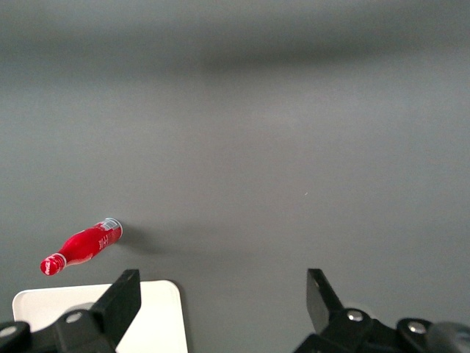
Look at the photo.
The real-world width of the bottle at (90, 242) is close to 5.2cm.
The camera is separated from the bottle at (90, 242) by 50.2cm.
